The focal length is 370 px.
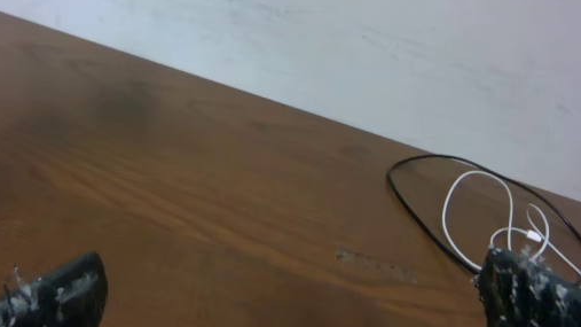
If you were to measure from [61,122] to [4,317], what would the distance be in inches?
16.90

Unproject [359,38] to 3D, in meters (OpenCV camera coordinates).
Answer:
(0.104, -0.188, 0.558)

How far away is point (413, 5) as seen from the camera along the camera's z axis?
0.520 m

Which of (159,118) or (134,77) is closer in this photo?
(159,118)

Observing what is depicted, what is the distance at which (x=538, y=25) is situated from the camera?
498mm

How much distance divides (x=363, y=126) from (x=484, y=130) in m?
0.185

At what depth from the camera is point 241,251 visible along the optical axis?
33.4 centimetres

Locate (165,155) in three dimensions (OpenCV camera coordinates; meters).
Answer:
(-0.144, -0.009, 0.428)

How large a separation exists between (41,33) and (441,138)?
70.4 centimetres

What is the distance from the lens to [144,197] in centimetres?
36.1

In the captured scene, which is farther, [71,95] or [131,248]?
[71,95]

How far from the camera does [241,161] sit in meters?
0.455

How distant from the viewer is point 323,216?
15.96 inches

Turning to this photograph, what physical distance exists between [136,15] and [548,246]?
0.696 m

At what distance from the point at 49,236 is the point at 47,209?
0.034m

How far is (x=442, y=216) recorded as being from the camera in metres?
0.462

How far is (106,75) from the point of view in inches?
22.00

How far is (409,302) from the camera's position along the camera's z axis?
0.334 meters

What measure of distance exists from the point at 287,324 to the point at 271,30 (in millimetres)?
445

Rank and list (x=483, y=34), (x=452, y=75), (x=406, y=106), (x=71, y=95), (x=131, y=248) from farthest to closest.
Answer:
(x=406, y=106), (x=452, y=75), (x=483, y=34), (x=71, y=95), (x=131, y=248)

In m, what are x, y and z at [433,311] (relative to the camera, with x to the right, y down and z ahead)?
(0.127, 0.131, 0.332)

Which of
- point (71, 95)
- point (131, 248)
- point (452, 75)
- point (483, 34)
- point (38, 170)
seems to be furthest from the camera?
point (452, 75)

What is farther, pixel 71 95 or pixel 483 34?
pixel 483 34
